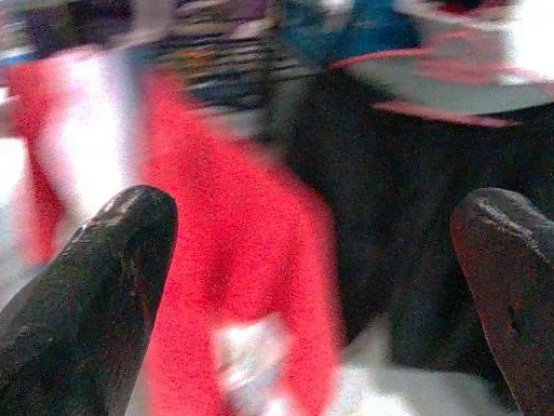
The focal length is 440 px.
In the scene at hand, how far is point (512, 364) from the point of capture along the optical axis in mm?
78

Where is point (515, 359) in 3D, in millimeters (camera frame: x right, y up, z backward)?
(42, -27, -77)

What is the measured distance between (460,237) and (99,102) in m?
0.42

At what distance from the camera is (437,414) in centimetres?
85.1

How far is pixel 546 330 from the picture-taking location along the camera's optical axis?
0.226ft

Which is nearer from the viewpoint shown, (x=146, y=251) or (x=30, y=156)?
(x=146, y=251)

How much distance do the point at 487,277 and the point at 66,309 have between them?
2.97 inches

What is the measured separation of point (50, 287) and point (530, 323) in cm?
7.6

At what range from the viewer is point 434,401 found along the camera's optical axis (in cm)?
86.6

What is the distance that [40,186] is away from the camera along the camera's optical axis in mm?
540

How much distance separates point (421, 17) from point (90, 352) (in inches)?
42.00

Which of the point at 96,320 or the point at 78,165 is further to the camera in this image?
the point at 78,165

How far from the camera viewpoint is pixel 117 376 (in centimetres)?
7.2

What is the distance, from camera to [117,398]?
0.07 meters

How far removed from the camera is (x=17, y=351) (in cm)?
5.7

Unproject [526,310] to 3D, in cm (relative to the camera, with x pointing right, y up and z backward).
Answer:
(4.3, -1.7, -7.4)

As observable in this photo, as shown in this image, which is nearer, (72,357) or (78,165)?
(72,357)
